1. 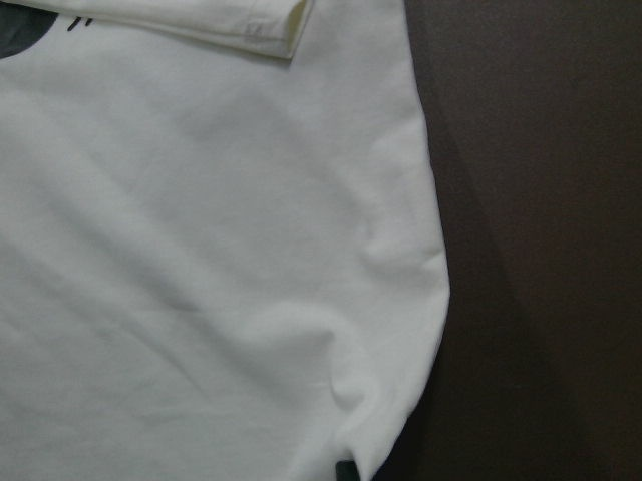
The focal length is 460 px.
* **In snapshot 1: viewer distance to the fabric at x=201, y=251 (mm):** 214
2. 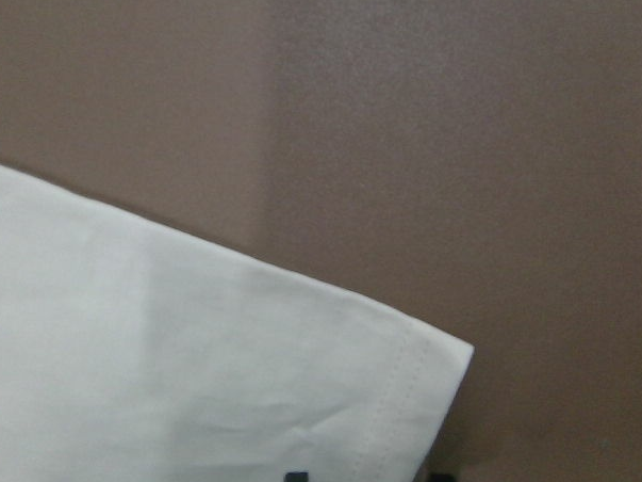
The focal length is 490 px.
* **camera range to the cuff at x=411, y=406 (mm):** 147
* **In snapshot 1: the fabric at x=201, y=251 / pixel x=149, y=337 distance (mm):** 48
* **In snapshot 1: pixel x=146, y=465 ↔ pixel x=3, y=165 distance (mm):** 165
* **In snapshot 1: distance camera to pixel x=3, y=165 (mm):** 235
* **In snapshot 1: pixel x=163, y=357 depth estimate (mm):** 216
